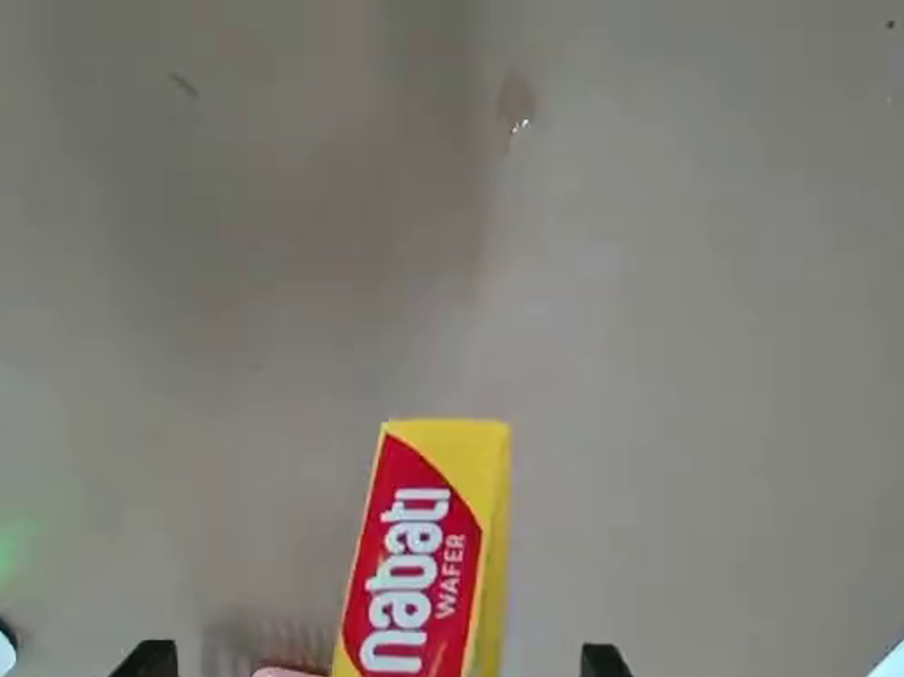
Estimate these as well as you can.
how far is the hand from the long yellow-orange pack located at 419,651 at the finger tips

35 millimeters.

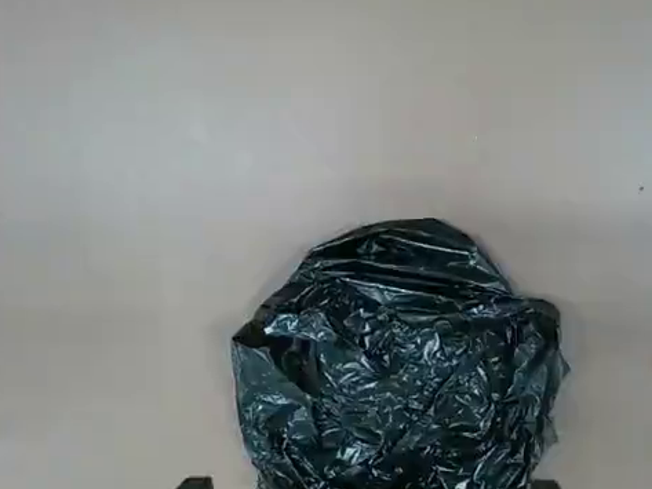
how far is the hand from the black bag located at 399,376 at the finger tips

400 millimeters.

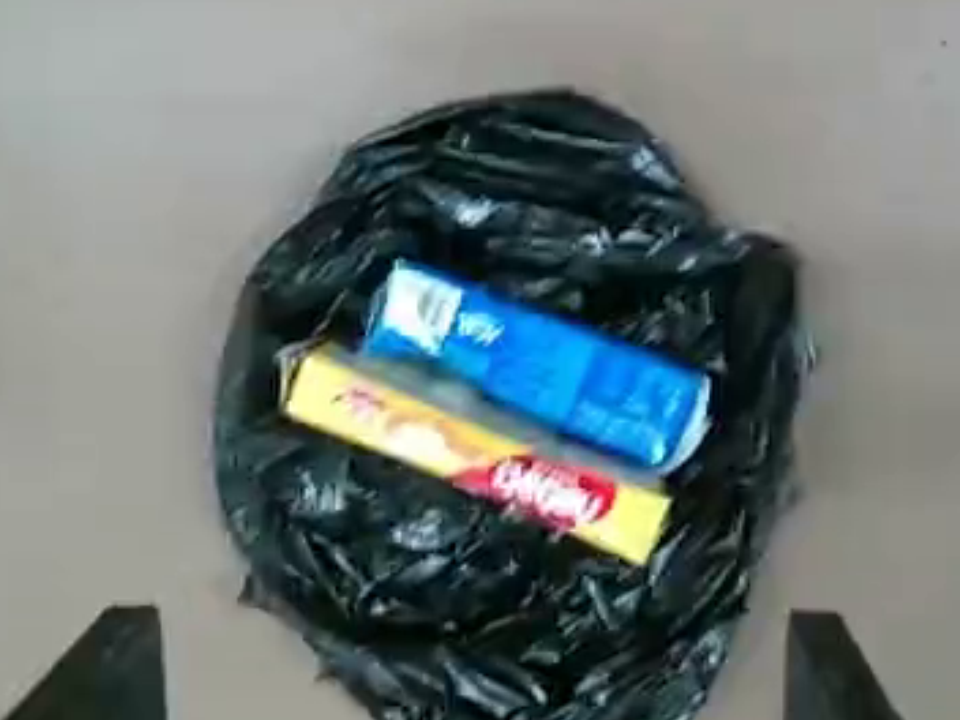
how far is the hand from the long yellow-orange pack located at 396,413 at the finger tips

377 millimeters.

